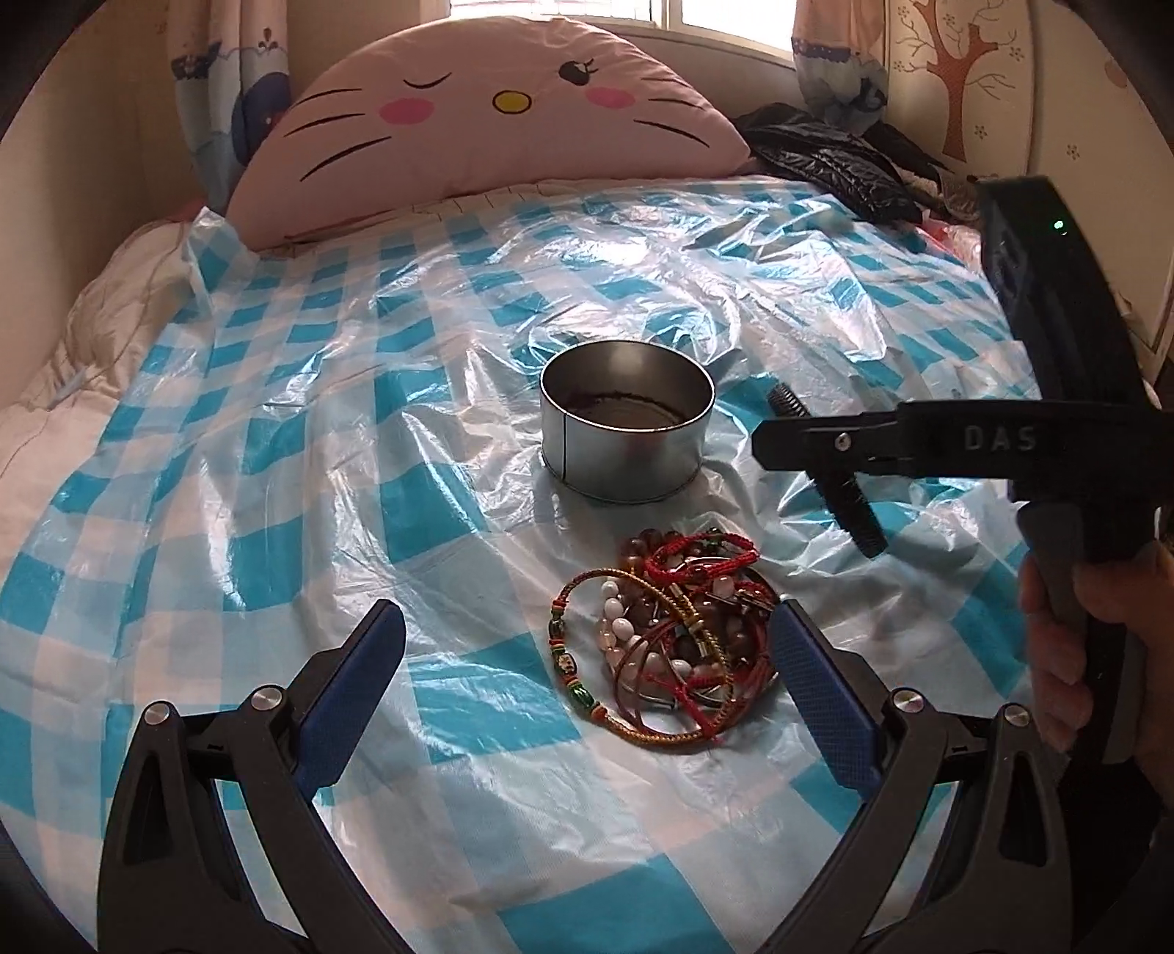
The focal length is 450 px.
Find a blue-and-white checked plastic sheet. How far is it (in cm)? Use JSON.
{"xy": [294, 441], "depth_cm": 26.7}
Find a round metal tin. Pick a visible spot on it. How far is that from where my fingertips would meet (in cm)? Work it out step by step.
Where the fingertips would meet: at (582, 596), depth ≈ 13.1 cm
Round metal tin: at (624, 470), depth ≈ 23.1 cm
Ahead = object depth - fingertip depth = 23.1 - 13.1 = 10.0 cm
Right of the fingertips ≈ 2.1 cm
Down from the fingertips ≈ -3.9 cm
Total distance = √(ahead² + right² + down²) = √(10.0² + 2.1² + (-3.9)²) = 10.9 cm
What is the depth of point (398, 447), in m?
0.26
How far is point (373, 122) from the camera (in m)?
0.55
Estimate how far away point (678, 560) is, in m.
0.21
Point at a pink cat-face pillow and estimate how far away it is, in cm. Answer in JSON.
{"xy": [500, 111], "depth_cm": 61.7}
